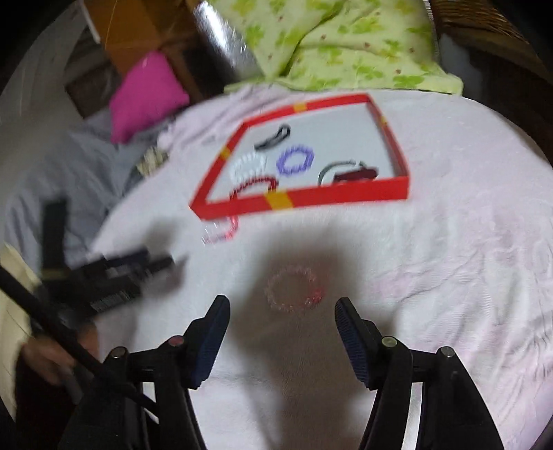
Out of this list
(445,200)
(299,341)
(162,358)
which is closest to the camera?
(162,358)

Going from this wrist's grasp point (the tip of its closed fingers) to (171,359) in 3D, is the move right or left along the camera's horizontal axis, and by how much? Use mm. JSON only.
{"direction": "left", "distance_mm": 41}

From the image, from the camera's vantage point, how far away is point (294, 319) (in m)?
0.164

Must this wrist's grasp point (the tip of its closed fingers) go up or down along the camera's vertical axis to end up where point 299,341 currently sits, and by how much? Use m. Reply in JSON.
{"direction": "down", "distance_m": 0.039}

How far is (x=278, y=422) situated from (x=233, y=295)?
12.4 centimetres

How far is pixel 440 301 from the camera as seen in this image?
0.127 metres

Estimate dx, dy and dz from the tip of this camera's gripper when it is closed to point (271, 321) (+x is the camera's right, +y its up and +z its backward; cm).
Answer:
(-0.8, -2.9, -4.1)

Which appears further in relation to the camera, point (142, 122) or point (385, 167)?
point (142, 122)

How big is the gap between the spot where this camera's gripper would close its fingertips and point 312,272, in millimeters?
62

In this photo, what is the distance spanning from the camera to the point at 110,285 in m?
0.129

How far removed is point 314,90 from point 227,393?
696mm

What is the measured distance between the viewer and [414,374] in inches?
2.31

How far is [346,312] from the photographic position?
0.096 meters

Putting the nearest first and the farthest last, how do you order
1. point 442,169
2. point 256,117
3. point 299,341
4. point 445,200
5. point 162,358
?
point 162,358, point 299,341, point 445,200, point 442,169, point 256,117

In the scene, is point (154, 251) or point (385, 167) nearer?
point (385, 167)

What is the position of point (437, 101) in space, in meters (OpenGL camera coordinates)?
(0.371, 0.336, -0.313)

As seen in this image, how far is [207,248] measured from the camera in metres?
0.252

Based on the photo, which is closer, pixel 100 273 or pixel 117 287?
pixel 117 287

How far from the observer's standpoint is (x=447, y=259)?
0.143 metres

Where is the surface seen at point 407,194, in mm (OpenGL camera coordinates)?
(128, 50, -183)

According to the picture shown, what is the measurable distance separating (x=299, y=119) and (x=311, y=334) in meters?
0.373

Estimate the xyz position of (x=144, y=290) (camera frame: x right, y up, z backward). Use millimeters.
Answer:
(-192, -66, -251)

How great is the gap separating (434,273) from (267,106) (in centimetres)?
54.4

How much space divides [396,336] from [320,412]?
0.078 m

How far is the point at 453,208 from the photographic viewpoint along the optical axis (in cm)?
16.6

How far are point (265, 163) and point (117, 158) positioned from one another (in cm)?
66.4

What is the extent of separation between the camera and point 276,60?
0.602 m
